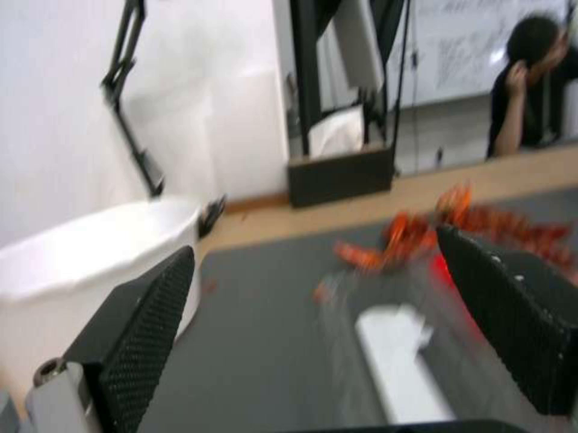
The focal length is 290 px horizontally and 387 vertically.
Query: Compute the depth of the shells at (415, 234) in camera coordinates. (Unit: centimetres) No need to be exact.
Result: 37
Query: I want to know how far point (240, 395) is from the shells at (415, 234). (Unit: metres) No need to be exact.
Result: 0.26
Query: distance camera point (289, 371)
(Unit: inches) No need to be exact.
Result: 10
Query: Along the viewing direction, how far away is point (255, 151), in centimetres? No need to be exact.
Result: 68
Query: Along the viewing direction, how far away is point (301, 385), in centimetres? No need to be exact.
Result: 24
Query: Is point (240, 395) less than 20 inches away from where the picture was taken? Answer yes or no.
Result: Yes
